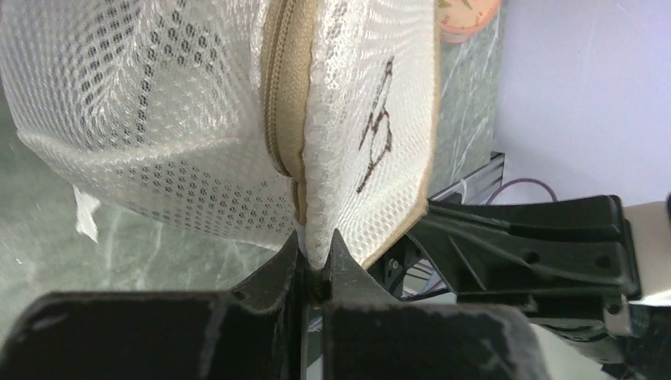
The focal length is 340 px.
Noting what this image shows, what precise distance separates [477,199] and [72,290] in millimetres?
590

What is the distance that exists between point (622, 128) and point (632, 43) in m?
0.121

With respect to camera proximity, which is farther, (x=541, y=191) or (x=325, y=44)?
(x=541, y=191)

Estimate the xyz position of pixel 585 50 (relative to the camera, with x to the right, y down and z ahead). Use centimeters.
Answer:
(38.7, -21.9, 52.2)

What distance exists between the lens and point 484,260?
0.699 feet

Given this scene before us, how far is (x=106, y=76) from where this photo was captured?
123 mm

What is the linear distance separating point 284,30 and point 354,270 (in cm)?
6.6

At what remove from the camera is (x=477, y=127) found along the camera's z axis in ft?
1.815

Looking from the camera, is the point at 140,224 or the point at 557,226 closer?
the point at 557,226

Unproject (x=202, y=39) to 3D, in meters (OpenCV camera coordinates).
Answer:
(-0.043, -0.050, 0.111)

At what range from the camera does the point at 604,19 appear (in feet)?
1.624

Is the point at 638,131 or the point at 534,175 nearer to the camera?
the point at 638,131

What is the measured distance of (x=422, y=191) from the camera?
0.685 feet

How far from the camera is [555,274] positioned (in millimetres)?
185

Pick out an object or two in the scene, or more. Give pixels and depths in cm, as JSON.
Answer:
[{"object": "zipper", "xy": [278, 119], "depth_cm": 9.3}]

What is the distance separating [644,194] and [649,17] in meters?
0.255

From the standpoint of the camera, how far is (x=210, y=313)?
0.033 m

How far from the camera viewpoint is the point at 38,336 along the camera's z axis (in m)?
0.032
